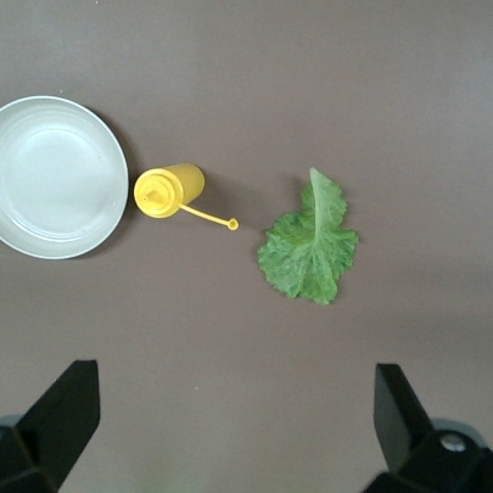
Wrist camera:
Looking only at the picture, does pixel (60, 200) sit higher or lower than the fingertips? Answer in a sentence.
Pixel (60, 200) is higher in the picture.
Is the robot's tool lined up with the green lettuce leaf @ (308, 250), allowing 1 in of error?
nope
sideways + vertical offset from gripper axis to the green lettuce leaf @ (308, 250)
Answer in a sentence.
The alignment correction needed for the green lettuce leaf @ (308, 250) in the gripper's own frame is 6 cm right and 5 cm down.
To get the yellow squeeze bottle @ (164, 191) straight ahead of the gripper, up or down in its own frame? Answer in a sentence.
In the end effector's frame, the vertical direction toward the yellow squeeze bottle @ (164, 191) is up.
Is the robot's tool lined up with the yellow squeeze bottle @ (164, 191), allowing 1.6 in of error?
nope
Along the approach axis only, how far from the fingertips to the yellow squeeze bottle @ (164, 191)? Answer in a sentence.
In the pointing direction, the distance still to close between the jaws and the yellow squeeze bottle @ (164, 191) is 28 cm.
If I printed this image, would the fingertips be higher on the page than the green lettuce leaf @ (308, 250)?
Nope.
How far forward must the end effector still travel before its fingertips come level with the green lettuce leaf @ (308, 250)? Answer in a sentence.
The along-axis distance from the fingertips to the green lettuce leaf @ (308, 250) works out to 41 cm.
